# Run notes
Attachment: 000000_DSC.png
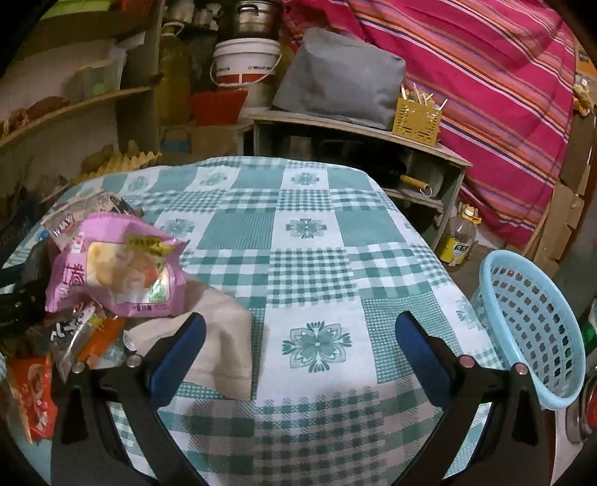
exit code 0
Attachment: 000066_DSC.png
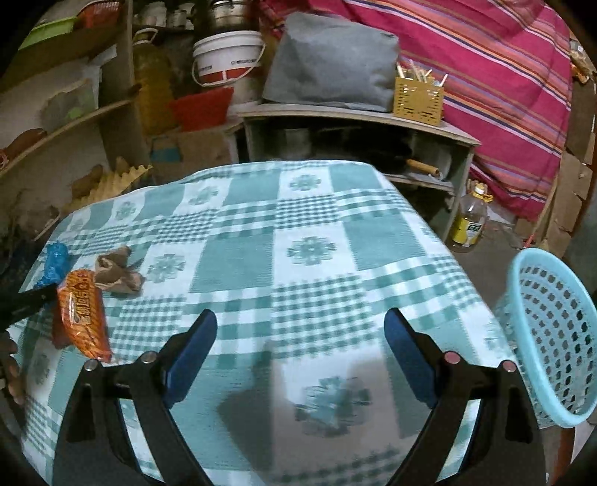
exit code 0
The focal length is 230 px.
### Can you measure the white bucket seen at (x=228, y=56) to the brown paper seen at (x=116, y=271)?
About 85.5cm.

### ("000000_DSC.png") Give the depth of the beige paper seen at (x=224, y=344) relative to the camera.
12.5cm or so.

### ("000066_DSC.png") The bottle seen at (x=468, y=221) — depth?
Maybe 81.1cm.

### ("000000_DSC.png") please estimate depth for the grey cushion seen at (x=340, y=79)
61.9cm or so.

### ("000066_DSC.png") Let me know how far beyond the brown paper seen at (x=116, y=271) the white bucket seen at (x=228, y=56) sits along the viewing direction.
The gap is 43.6cm.

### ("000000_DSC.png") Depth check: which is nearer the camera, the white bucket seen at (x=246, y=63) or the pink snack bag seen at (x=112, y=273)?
The pink snack bag is nearer.

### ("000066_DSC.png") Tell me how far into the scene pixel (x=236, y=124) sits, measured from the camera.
Close to 61.4cm.

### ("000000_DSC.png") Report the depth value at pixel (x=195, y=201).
Close to 30.6cm.

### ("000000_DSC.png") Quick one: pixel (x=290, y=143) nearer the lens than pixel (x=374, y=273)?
No.

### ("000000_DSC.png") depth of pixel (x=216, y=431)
Looks like 9.5cm.

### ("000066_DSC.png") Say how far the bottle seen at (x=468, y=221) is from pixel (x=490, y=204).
Best guess: 45.6cm.

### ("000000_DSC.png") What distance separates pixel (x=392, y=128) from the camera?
It's about 67.7cm away.

